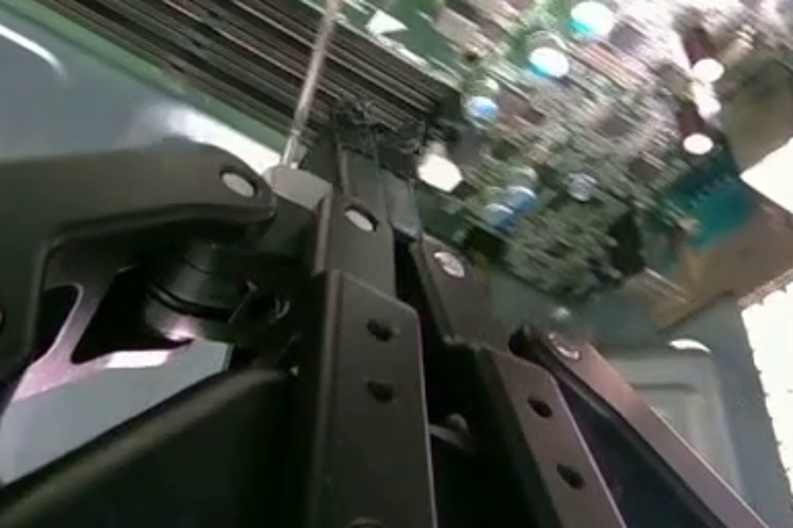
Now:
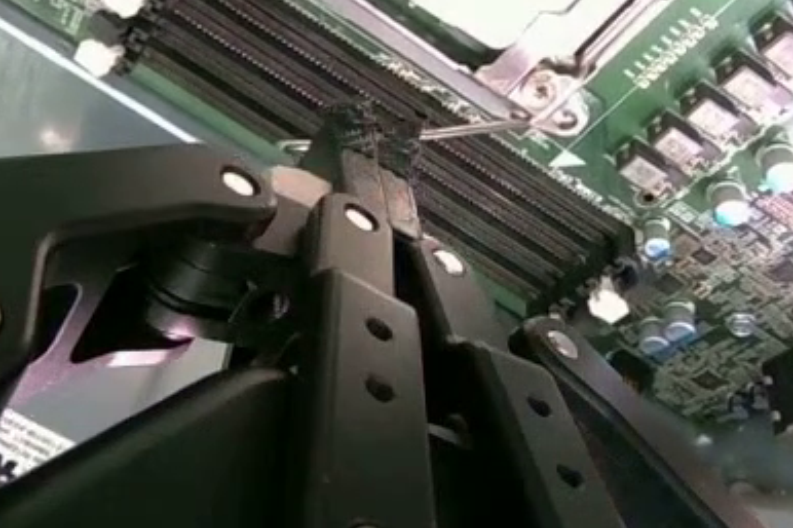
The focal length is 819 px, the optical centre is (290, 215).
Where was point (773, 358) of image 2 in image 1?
[617, 220]
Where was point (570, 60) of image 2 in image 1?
out of view
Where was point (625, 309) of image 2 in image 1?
[458, 175]
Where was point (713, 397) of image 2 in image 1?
[568, 267]
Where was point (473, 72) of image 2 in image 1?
out of view
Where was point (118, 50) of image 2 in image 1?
out of view
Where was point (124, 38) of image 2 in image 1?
out of view
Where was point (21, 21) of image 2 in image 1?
out of view
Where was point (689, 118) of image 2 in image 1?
out of view
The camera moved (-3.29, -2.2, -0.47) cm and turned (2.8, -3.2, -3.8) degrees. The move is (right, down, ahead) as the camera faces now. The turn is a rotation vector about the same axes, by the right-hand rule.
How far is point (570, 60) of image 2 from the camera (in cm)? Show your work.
Same point in image 1: out of view, so can't triangulate
Depth by eye ≈ 18.5 cm
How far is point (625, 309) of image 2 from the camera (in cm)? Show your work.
Same point in image 1: (458, 175)
Lens distortion: small
Corrected for the turn = (458, 175) rotated by (-2.8, 3.2, 3.8) degrees = (507, 228)
Disparity in x = 507 - 625 = -118 px
Pixels from centre = 507 - 290 = 217 px
Depth = (focal length × move right - pixels from centre × move ahead) / disparity = (819 × (-3.29) - 217 × (-0.47)) / (-118) = (-2694.51 - (-101.99)) / (-118) = -2592.52 / (-118) = 22.0 cm
